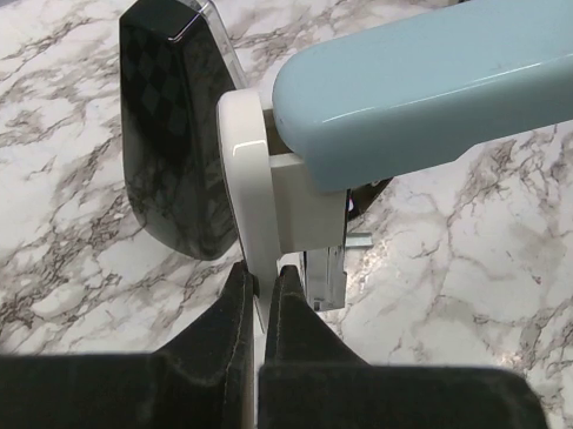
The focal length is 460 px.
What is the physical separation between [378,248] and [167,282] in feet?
0.592

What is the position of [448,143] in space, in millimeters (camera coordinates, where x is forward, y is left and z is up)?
(95, -34, 15)

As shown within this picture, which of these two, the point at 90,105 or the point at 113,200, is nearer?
the point at 113,200

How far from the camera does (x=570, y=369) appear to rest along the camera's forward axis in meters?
0.363

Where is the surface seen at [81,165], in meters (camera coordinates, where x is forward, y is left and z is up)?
(0.422, 0.187, 0.045)

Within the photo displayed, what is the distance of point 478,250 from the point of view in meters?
0.408

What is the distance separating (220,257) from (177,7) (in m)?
0.209

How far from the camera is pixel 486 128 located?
0.306 ft

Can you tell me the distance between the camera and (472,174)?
0.448 m

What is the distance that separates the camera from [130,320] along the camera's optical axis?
0.358 m

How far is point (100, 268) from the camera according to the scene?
376 millimetres

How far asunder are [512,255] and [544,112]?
0.354 metres

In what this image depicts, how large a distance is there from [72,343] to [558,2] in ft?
1.187

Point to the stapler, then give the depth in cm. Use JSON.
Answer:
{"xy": [415, 85], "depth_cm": 8.9}

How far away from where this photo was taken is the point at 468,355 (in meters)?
0.363

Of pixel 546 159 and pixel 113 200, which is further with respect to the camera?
pixel 546 159

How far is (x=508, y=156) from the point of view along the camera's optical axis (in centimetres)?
46.2

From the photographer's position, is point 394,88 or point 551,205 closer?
point 394,88
